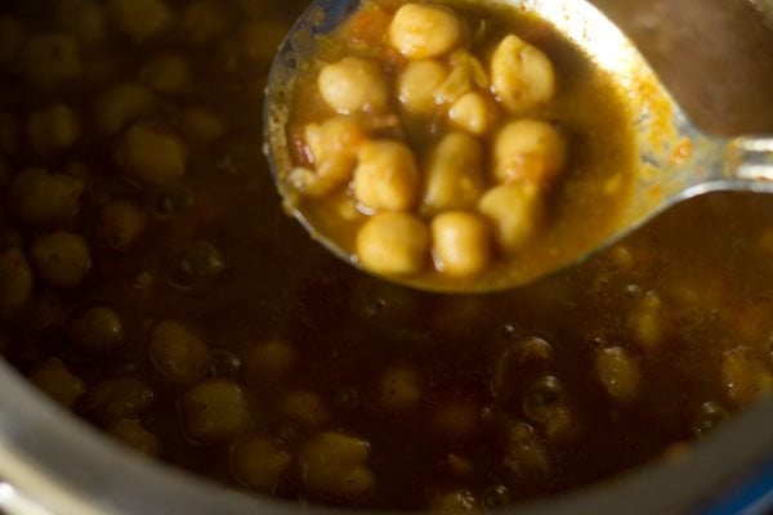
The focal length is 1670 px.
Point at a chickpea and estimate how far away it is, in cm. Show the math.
Location: (521, 75)
Edge pixels: (506, 36), (534, 107)
Apparent size = sqrt((534 - 506)^2 + (107 - 36)^2) = 76 px
Physical size: about 1.2 cm
Depth = focal length * physical size / apparent size = 1670 * 1.2 / 76 = 26.4 cm
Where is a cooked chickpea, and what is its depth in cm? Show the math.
Location: (454, 174)
Edge pixels: (442, 210), (467, 134)
Apparent size = sqrt((467 - 442)^2 + (210 - 134)^2) = 80 px
Physical size: about 1.2 cm
Depth = focal length * physical size / apparent size = 1670 * 1.2 / 80 = 25.1 cm
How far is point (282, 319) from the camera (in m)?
0.273
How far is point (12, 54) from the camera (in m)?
0.294
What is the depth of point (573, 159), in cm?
26.4
